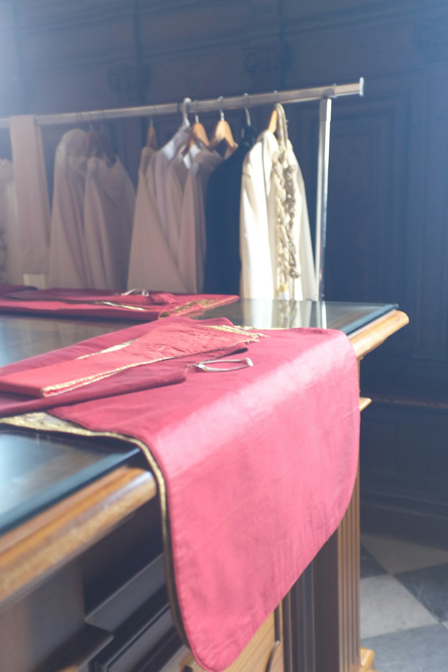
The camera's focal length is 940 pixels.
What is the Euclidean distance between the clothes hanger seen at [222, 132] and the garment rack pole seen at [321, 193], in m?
0.65 metres.
